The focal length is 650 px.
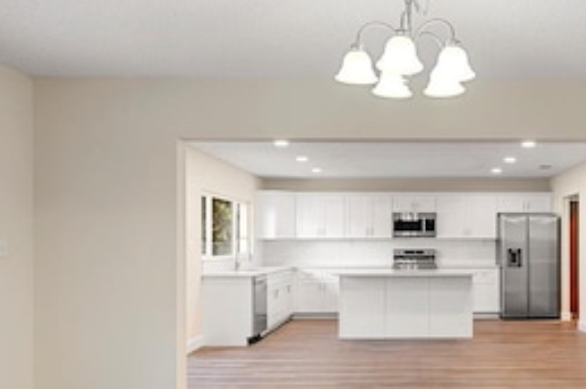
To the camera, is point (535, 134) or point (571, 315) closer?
point (535, 134)

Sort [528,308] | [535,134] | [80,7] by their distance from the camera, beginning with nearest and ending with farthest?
[80,7] < [535,134] < [528,308]

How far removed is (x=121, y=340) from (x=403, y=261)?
657 cm

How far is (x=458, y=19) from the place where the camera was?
10.2 feet

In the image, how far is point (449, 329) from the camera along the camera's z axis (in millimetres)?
8009

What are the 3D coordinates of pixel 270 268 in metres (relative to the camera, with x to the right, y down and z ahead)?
(-0.27, 1.11, 9.77)

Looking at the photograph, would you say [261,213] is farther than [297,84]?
Yes

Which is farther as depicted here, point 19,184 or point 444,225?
point 444,225

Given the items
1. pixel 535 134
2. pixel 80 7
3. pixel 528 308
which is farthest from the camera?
pixel 528 308

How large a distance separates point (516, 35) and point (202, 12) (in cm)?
158

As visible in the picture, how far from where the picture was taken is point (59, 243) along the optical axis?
15.5 ft

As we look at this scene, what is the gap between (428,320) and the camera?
8.10 m

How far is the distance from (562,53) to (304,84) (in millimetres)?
1705

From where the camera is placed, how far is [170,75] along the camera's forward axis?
4621 mm

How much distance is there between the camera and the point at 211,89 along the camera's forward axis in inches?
181

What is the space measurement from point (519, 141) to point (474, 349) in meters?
3.63

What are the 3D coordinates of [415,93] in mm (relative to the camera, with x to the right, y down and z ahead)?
(830, -661, 4280)

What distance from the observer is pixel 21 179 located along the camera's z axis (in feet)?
15.4

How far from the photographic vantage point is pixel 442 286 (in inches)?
319

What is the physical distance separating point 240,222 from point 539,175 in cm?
467

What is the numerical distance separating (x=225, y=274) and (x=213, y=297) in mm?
320

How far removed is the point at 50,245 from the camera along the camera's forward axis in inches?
186

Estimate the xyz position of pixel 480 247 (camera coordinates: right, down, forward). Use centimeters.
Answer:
(314, 89, 1034)
